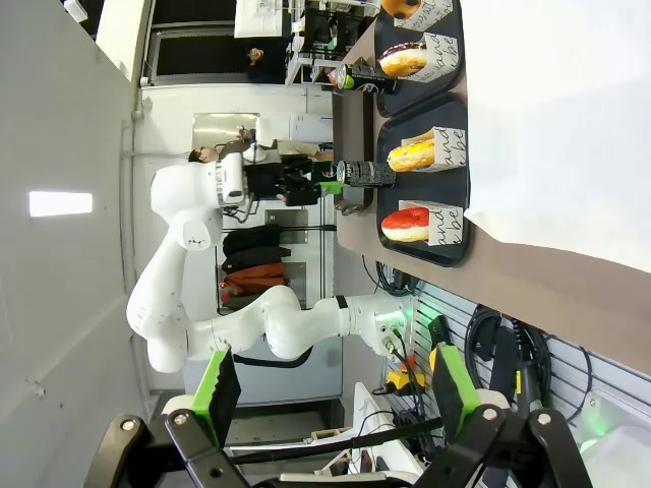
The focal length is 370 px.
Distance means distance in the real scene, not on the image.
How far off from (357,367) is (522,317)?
10.899 feet

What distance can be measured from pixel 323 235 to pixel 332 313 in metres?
3.370

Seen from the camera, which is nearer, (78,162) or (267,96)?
(78,162)

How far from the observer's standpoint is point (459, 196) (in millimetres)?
514

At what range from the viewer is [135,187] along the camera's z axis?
369.3cm

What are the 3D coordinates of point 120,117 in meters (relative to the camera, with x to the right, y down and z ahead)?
(-2.100, -1.367, 3.184)

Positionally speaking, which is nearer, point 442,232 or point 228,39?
point 442,232

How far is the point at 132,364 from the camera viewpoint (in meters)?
3.479

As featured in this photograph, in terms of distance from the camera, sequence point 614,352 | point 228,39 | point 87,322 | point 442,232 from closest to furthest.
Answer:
point 614,352 < point 442,232 < point 87,322 < point 228,39

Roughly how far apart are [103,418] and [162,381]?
128.5 cm

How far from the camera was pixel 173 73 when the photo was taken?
3.679m

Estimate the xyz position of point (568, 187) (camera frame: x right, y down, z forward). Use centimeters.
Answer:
(23.3, -6.1, 29.9)

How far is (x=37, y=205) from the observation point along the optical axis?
6.390 feet

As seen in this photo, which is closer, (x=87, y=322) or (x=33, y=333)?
(x=33, y=333)

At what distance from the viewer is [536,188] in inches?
13.26

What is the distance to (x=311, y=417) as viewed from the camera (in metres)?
4.180

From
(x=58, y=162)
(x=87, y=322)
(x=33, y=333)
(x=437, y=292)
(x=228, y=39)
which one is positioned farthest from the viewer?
(x=228, y=39)

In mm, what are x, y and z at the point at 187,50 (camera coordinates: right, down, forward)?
(-1618, -2348, 3651)

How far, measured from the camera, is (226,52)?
3746mm

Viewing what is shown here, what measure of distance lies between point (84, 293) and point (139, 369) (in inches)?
55.73

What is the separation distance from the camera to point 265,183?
0.632m

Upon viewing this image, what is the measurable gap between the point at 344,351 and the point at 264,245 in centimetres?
148.4

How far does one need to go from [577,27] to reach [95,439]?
3.623m
